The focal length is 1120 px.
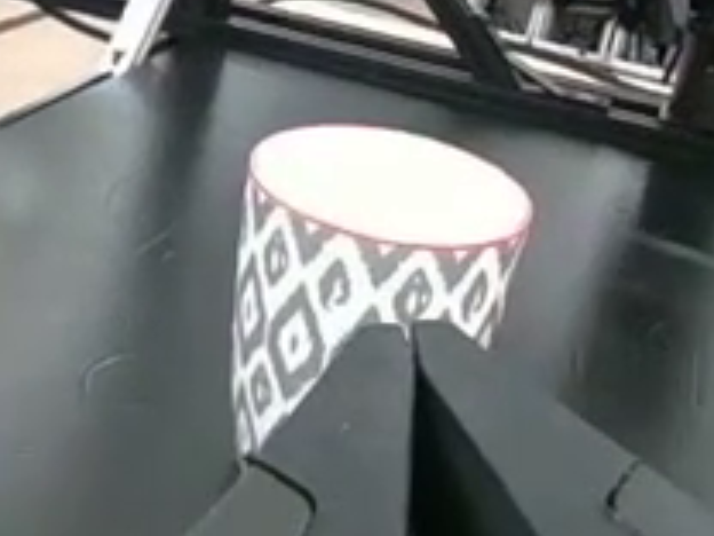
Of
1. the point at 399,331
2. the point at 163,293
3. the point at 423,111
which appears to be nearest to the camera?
the point at 399,331

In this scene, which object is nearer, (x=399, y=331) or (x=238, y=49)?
(x=399, y=331)

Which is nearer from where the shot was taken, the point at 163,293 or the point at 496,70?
the point at 163,293

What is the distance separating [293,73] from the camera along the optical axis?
0.723 metres

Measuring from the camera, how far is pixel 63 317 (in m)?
0.431

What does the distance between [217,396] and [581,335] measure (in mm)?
172

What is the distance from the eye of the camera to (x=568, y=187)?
0.636m

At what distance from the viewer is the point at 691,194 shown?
0.657 metres

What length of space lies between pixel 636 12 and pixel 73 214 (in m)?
0.293

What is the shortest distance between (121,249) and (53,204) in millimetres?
50

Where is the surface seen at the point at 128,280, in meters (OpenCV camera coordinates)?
(-0.097, 0.004, 0.465)

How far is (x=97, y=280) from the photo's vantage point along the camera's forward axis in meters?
0.461

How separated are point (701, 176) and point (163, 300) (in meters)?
0.374

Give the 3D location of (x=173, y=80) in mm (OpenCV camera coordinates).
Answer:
(-116, -118, 679)

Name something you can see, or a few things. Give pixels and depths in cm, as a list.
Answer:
- white mug (358,293): 30.7 cm

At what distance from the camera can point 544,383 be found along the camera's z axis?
1.492ft

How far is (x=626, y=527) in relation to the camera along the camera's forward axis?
0.067m

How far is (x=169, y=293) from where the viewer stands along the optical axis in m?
0.463
